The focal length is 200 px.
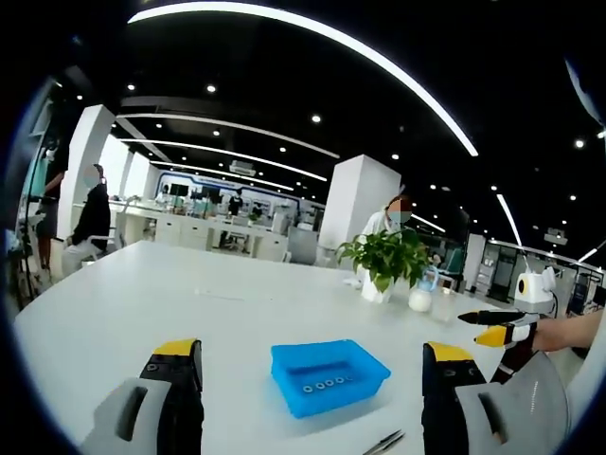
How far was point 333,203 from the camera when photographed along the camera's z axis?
142.49 inches

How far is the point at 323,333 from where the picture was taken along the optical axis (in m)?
0.47

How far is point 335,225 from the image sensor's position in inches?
135.38

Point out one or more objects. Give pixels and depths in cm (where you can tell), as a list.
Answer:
- blue container [352, 364]: 33.8 cm
- washers [322, 385]: 27.4 cm
- potted plant [388, 257]: 70.7 cm
- tweezers [383, 442]
- white worktop [143, 303]
- white bottle [418, 300]: 75.7 cm

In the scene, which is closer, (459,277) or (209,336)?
(209,336)

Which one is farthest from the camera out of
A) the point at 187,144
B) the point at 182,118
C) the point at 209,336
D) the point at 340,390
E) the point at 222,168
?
the point at 222,168

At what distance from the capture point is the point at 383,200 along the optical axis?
128.82 inches

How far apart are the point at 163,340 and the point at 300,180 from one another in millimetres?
4944

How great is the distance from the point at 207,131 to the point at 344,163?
9.585 ft

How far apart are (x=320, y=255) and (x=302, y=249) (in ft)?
1.09

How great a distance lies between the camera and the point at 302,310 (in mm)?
586

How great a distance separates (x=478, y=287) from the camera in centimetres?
407.6

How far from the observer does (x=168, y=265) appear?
621 millimetres

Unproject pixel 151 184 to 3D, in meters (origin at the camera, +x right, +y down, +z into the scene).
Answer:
(-4.737, -1.834, 4.210)

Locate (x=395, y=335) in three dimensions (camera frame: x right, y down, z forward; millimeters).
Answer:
(243, 262, 518)

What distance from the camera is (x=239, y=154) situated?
4.26 metres

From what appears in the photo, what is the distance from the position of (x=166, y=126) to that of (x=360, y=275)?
187.56 inches
